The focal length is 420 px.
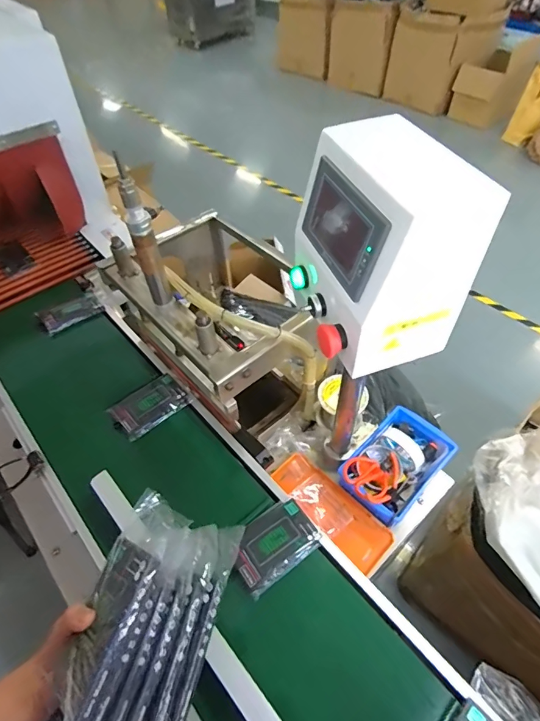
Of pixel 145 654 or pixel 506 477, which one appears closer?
pixel 145 654

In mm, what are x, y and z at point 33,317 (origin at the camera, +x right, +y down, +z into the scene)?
(-567, -103, 1003)

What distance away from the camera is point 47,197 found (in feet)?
3.543

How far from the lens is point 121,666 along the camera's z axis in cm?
36.4

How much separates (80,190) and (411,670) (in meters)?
1.246

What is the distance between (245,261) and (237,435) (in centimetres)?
139.1

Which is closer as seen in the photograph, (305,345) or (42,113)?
(305,345)

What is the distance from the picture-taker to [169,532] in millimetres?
430

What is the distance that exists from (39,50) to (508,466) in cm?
145.8

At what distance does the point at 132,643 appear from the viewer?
37.2 cm

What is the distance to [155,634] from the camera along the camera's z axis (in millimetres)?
383

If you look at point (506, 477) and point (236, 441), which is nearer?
point (236, 441)

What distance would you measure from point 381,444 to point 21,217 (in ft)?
3.404

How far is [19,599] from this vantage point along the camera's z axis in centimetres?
133.0

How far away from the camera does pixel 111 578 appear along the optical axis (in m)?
0.408

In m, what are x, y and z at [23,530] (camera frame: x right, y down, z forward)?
(-0.807, 0.556, 1.369)

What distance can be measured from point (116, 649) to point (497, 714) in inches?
18.98

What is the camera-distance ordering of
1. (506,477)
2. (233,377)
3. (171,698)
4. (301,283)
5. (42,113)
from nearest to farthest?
(171,698) → (301,283) → (233,377) → (506,477) → (42,113)

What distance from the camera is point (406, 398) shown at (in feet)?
4.745

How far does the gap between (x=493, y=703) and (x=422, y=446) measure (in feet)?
1.258

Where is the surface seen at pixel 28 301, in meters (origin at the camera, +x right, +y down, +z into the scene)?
(-0.587, -0.145, 1.018)

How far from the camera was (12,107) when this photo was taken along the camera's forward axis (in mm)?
1087

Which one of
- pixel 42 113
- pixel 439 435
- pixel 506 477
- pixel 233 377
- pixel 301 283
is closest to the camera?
pixel 301 283
